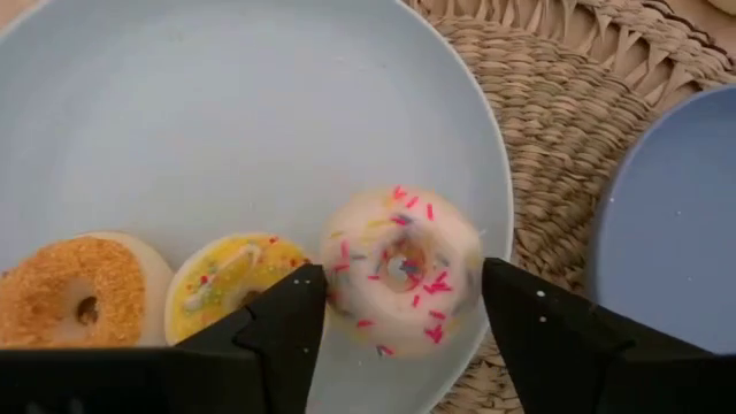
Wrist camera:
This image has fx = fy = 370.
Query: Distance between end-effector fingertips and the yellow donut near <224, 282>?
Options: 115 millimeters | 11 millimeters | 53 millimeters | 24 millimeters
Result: 53 millimeters
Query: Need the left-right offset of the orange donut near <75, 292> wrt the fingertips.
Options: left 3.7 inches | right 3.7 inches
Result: left 3.7 inches
